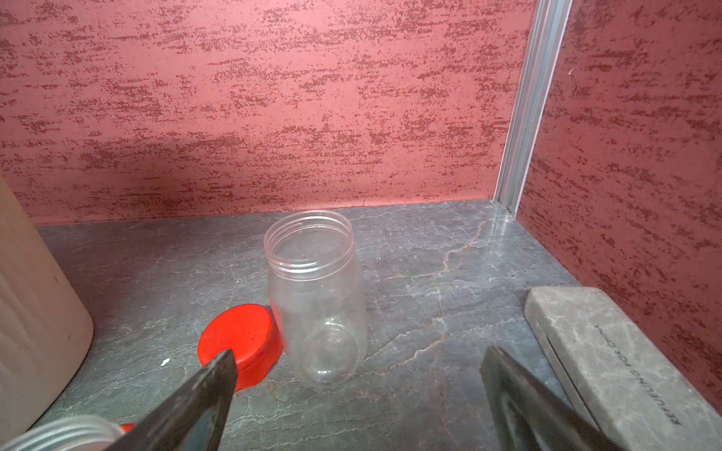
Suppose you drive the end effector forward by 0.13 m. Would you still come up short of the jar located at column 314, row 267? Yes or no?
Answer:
No
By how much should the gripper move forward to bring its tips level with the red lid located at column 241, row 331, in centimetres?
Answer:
10.2 cm
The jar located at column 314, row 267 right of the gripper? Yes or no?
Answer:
No
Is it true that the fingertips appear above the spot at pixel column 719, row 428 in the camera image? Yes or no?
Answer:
Yes
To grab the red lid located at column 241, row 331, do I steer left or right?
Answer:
Left
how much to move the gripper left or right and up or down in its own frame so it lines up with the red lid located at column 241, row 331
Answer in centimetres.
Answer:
Left 10.7 cm, down 10.0 cm
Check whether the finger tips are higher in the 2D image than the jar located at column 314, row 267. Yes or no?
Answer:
No
